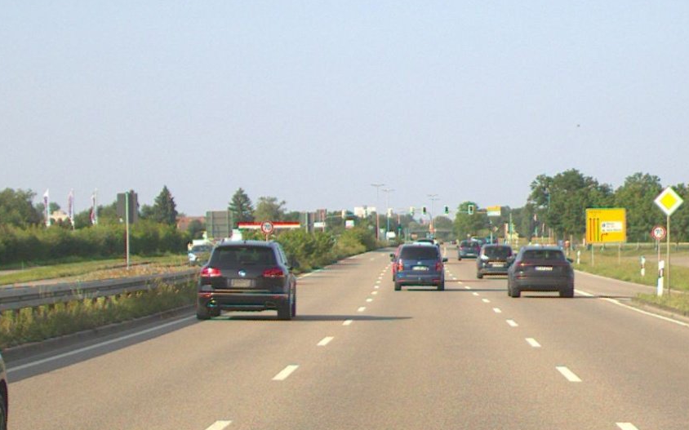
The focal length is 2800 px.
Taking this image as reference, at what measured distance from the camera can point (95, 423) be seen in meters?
24.0

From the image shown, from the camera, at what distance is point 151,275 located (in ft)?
190

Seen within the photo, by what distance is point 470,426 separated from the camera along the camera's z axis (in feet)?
78.5

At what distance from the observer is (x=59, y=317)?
4276 centimetres

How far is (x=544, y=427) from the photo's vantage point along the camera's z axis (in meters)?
23.8

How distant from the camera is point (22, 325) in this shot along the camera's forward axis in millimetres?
39268
